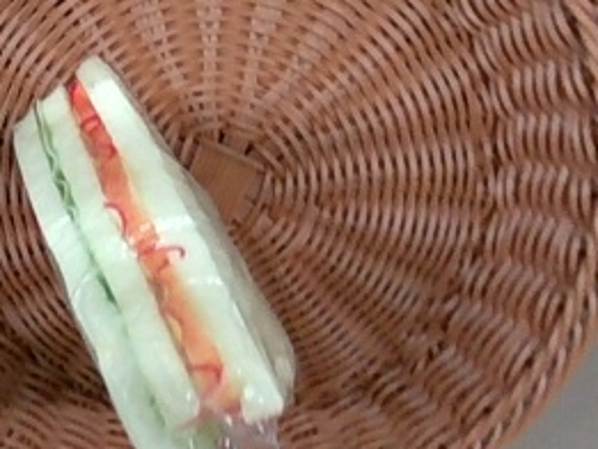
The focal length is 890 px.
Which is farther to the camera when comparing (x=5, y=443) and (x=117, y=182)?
(x=5, y=443)

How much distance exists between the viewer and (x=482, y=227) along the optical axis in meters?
0.376

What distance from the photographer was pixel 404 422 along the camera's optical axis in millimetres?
370

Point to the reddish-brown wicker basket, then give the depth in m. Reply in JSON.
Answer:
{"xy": [436, 76], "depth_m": 0.355}

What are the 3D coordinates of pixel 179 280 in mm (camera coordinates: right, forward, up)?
(-38, 277, -18)

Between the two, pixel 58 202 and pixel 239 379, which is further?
pixel 58 202

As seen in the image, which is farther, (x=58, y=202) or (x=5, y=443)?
(x=5, y=443)

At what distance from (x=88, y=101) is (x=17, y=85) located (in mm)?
43

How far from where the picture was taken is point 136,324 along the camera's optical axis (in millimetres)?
274

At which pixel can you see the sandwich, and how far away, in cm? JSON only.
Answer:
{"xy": [150, 271], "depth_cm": 27.9}

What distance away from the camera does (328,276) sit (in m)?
0.371

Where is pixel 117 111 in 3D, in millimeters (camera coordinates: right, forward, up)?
(-63, 306, 39)

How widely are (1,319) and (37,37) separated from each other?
0.119 metres

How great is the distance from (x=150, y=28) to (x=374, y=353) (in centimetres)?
16.3

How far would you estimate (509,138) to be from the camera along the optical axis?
36.2 centimetres

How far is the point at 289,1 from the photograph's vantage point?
34.1cm

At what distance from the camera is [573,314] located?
0.340 m

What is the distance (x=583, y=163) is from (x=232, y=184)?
126 mm

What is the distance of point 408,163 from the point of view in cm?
35.9
